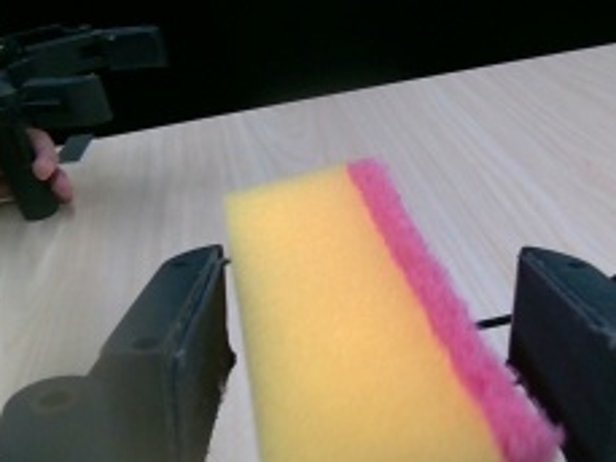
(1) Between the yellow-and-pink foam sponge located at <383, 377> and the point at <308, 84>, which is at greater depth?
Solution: The point at <308, 84>
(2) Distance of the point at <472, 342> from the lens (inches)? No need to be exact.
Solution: Around 3 in
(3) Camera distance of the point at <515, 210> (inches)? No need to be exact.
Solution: Around 13 in
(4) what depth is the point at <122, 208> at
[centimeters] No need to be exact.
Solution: Around 39 cm
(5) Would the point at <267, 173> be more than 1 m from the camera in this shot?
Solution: No
